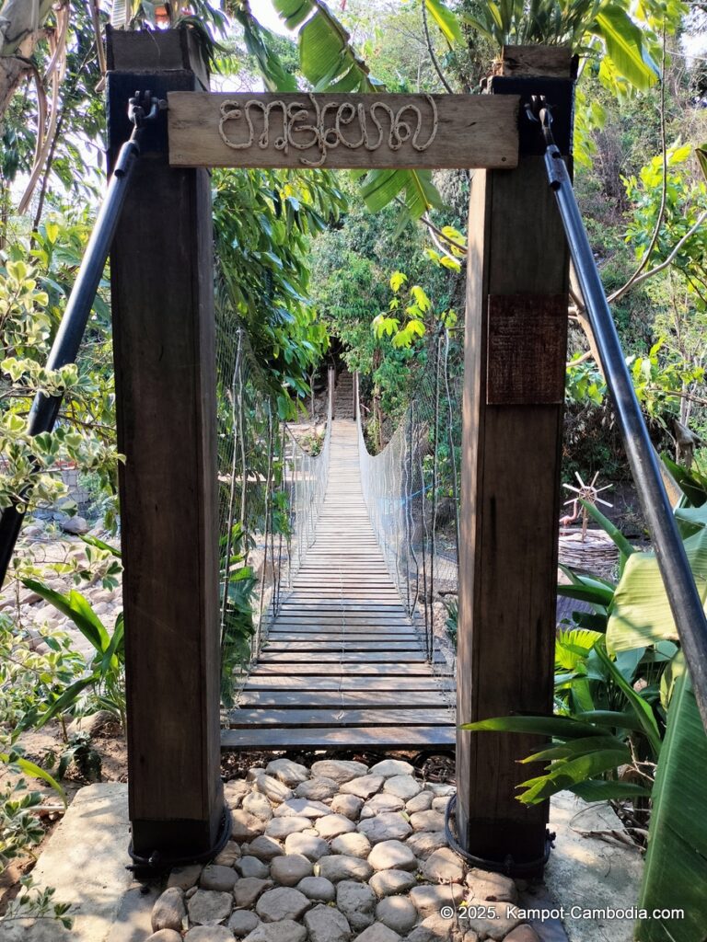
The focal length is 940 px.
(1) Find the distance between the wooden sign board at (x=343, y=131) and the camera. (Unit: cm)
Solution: ~301.1 cm.
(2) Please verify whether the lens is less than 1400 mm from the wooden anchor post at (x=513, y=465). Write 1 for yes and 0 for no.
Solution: 0
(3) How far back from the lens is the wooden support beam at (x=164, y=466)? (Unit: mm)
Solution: ~3139 mm.
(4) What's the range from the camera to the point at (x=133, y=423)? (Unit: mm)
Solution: ~3128 mm.
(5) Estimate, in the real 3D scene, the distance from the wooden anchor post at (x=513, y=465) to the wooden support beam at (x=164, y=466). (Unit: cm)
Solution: ~116.6 cm.
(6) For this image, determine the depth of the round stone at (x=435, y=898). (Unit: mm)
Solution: ~3120 mm.
